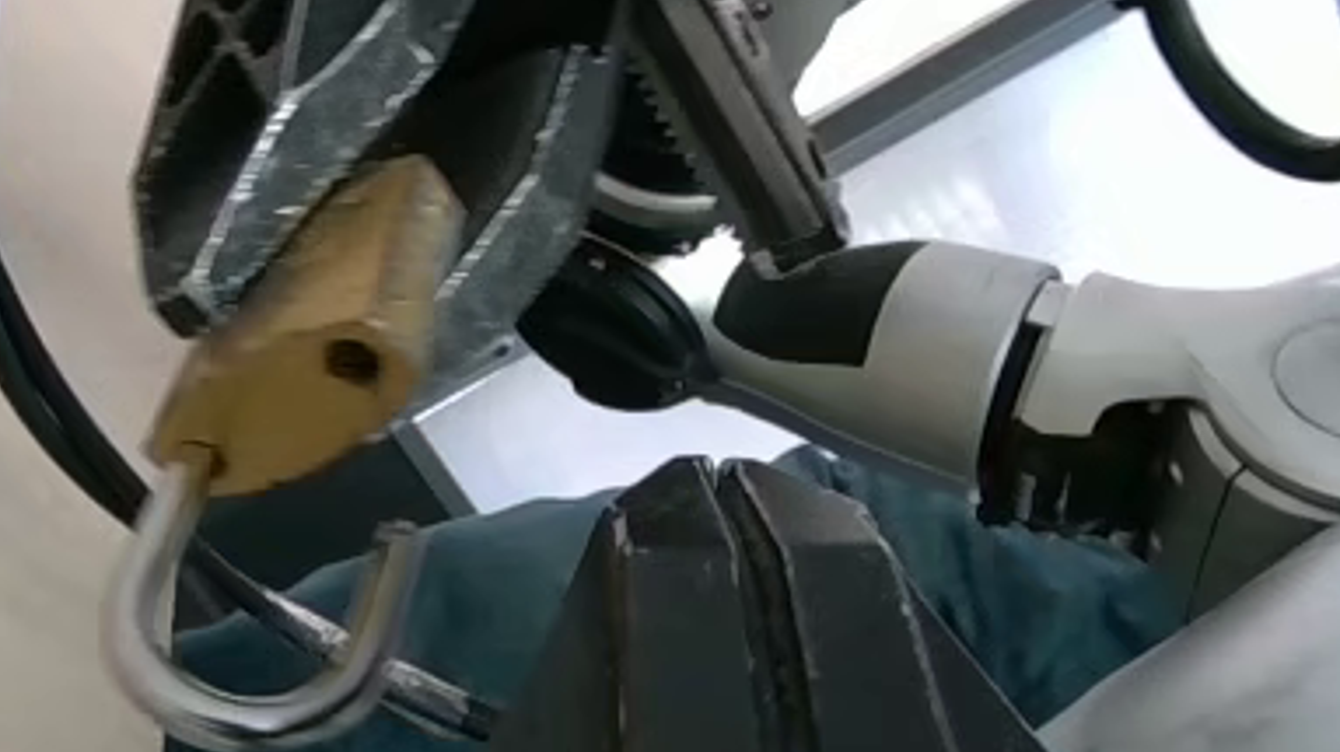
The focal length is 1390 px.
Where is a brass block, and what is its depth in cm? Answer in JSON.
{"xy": [316, 334], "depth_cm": 9.8}
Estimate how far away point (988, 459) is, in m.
0.336
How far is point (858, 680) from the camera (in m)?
0.070
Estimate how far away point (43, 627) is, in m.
0.293
